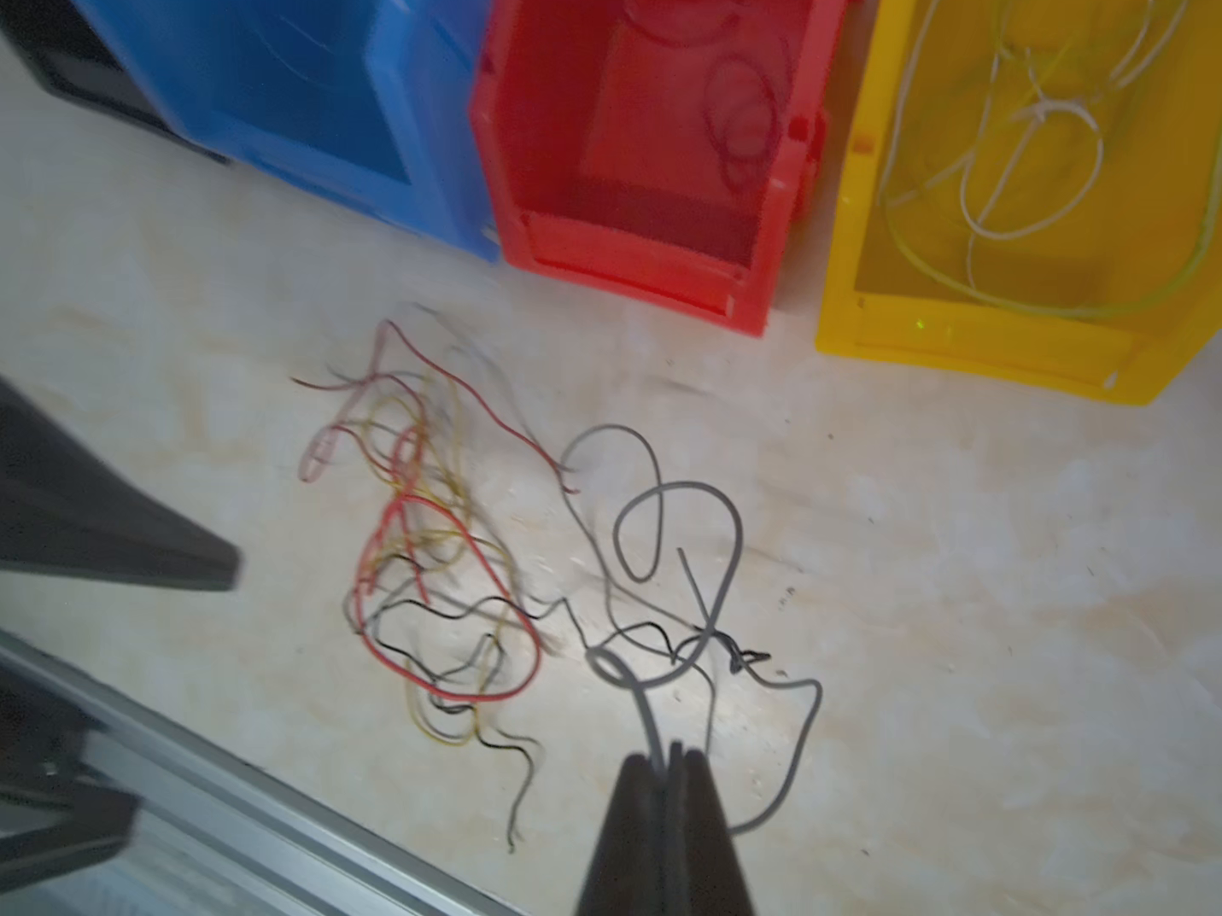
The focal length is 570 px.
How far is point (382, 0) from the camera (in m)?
0.169
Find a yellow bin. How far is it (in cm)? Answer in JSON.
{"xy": [1071, 206], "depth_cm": 23.0}
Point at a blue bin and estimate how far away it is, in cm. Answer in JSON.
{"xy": [291, 14], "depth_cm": 27.2}
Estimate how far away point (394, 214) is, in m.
0.242
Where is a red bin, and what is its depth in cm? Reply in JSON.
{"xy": [650, 124], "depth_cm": 26.6}
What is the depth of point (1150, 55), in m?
0.214
